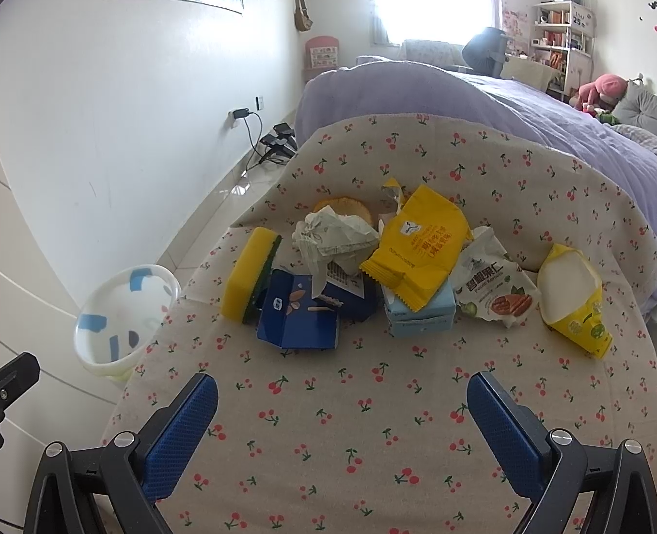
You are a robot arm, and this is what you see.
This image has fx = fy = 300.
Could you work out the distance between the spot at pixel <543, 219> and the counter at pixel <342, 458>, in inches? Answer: I'd say 12.2 inches.
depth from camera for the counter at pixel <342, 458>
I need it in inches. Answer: It's roughly 7.2 inches from the lens.
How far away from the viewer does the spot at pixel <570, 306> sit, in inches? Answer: Around 8.5 inches.
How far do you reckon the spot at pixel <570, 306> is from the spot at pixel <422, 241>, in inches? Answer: Straight line: 6.5 inches.
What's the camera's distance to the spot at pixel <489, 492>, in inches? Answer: The camera is 5.6 inches from the spot at pixel <489, 492>.
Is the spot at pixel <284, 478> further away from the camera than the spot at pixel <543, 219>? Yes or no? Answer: no
